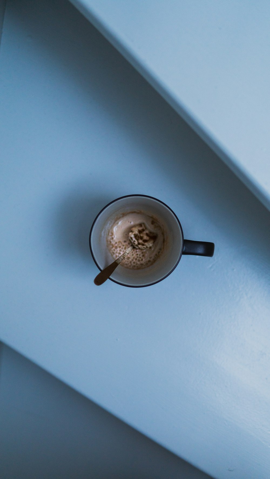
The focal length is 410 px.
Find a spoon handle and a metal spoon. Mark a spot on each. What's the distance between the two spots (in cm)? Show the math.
Spoon handle: pixel (110, 268), depth ≈ 38.2 cm
Metal spoon: pixel (136, 242), depth ≈ 41.5 cm
Offset in the image plane ≈ 3.5 cm
Depth offset = 41.5 − 38.2 = 3.3 cm
Total distance = √(offset in the image plane² + depth offset²) = √(3.5² + 3.3²) = 4.8 cm
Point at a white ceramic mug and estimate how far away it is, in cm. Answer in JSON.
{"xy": [168, 254], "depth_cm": 39.8}
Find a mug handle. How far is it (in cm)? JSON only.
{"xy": [198, 248], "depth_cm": 37.5}
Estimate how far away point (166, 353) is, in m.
0.400
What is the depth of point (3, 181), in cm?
40.3
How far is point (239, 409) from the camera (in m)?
0.395
